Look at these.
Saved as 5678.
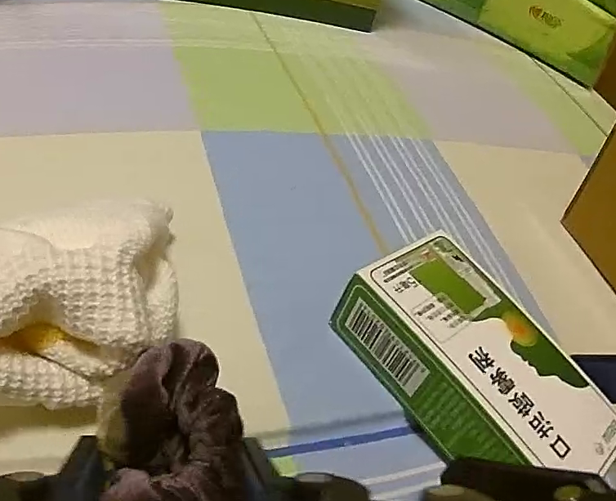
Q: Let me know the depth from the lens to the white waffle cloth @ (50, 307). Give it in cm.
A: 14.4
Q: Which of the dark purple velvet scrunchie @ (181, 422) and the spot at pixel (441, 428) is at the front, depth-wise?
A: dark purple velvet scrunchie @ (181, 422)
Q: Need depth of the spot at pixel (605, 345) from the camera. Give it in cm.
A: 28.1
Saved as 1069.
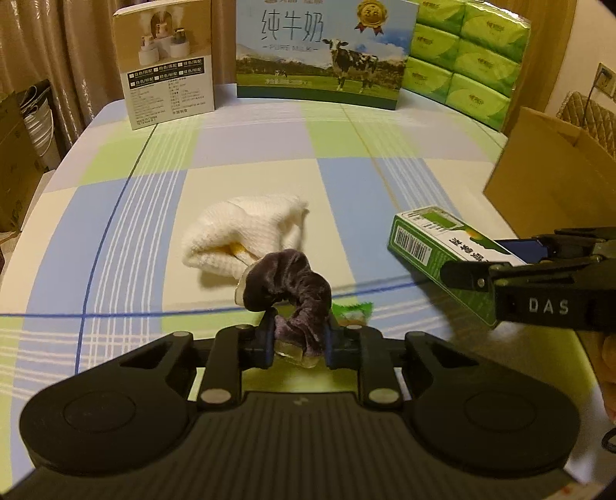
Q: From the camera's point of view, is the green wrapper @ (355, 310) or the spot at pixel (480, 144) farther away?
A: spot at pixel (480, 144)
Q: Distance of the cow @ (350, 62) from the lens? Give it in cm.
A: 37.5
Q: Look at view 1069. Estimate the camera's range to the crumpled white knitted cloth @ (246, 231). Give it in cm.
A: 17.5
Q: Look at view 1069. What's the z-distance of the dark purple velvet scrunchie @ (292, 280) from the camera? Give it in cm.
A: 14.3
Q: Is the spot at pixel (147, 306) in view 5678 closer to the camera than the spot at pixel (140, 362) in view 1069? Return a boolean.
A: False
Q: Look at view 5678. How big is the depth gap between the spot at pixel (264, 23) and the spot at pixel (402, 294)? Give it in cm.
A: 21.5
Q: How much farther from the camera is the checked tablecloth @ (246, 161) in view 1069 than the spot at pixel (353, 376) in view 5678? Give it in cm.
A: 8.6
